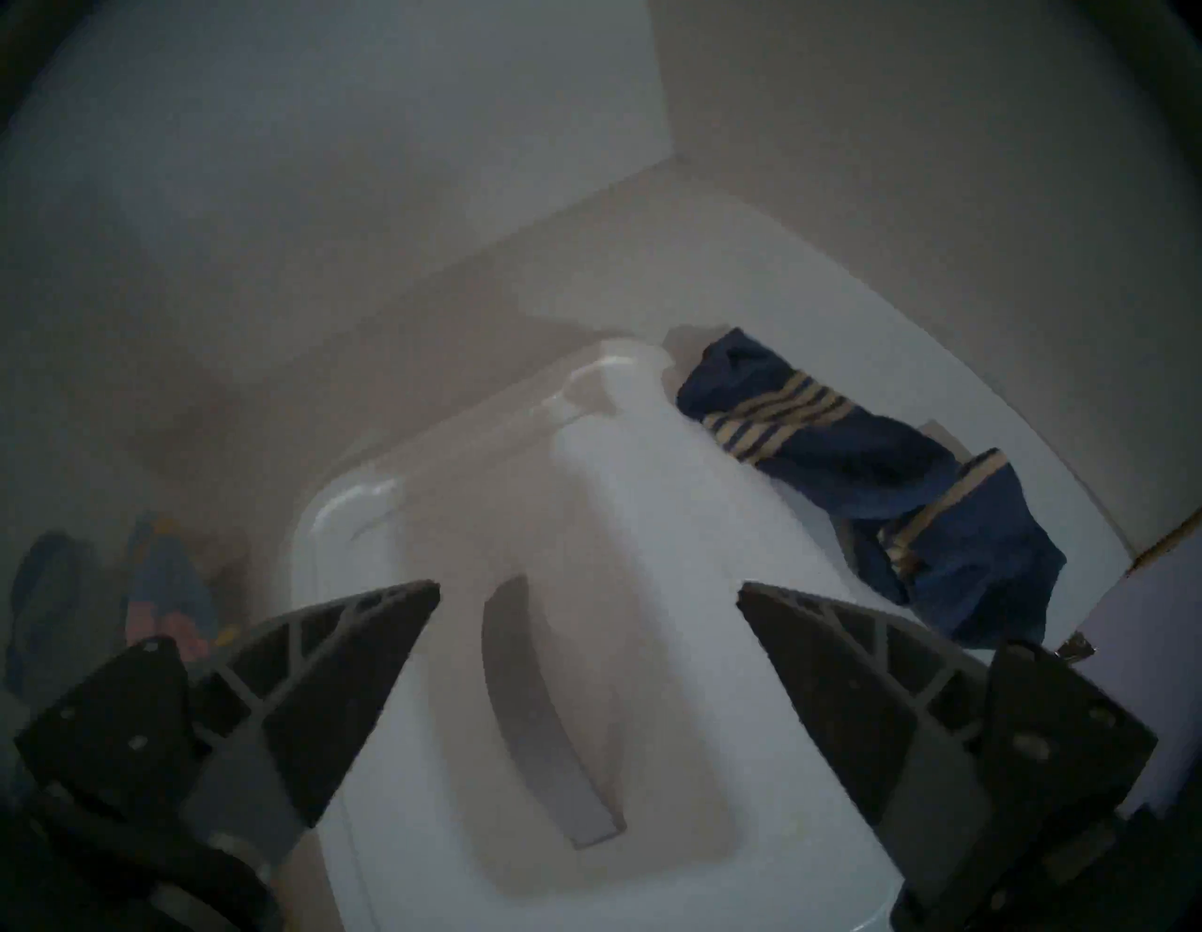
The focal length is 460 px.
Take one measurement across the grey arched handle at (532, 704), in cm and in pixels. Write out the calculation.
True span ≈ 12.5 cm
Edges: (489, 597), (590, 845)
Span in the image = √((590 - 489)² + (845 - 597)²) = 268 px
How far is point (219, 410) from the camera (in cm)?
44.5
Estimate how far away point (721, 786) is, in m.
0.179
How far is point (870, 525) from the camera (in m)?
0.206
